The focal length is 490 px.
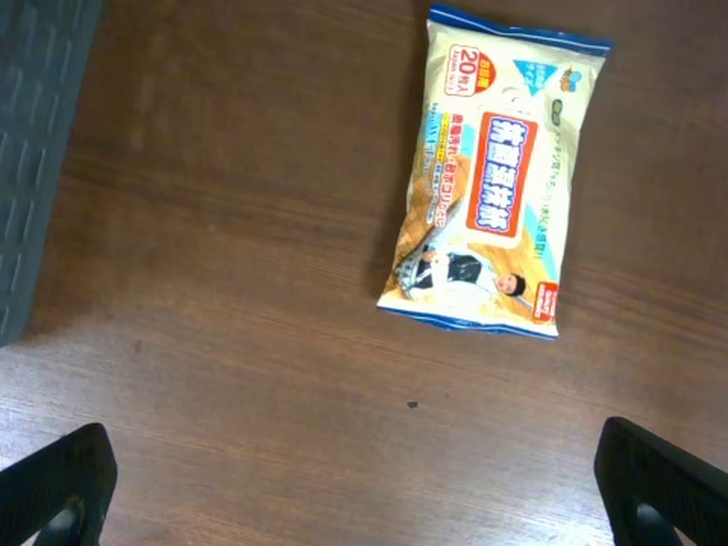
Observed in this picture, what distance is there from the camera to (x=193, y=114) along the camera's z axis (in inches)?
14.74

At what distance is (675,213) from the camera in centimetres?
39.2

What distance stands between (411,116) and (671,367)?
28.7cm

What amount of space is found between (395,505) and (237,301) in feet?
0.661

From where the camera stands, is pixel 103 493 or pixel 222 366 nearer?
pixel 103 493

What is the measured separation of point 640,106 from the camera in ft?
1.281

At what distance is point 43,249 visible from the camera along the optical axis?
0.365m

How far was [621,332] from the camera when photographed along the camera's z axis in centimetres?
39.0

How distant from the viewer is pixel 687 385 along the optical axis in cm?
39.3

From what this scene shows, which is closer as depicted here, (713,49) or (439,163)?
(439,163)

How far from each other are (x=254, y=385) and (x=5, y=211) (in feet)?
0.661

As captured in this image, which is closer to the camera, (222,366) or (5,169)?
(5,169)

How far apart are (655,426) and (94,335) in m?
0.446

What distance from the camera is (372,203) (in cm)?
38.1

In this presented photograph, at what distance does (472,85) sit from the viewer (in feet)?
1.150

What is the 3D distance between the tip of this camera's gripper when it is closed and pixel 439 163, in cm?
28.5

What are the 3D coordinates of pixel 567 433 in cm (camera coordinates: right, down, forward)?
(16.1, 12.7, 38.9)

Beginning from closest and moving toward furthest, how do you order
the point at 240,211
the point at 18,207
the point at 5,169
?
the point at 5,169 → the point at 18,207 → the point at 240,211

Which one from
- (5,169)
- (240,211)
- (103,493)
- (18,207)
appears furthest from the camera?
(240,211)

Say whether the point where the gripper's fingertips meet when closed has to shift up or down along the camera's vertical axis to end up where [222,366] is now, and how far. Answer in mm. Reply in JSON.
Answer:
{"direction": "down", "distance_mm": 38}

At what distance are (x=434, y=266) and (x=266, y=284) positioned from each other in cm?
12.9

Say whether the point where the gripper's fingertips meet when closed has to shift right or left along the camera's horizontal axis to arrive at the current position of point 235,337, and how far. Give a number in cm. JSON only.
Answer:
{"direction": "left", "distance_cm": 9.7}

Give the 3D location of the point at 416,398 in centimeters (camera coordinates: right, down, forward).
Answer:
(4.1, 9.7, 38.4)

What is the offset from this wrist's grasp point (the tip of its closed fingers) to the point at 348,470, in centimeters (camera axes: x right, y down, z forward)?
(-1.1, 12.0, 28.7)

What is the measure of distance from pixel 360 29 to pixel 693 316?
348 millimetres

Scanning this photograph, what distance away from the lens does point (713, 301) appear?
1.291 feet

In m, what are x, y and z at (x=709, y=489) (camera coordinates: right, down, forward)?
(0.047, 0.030, 0.067)
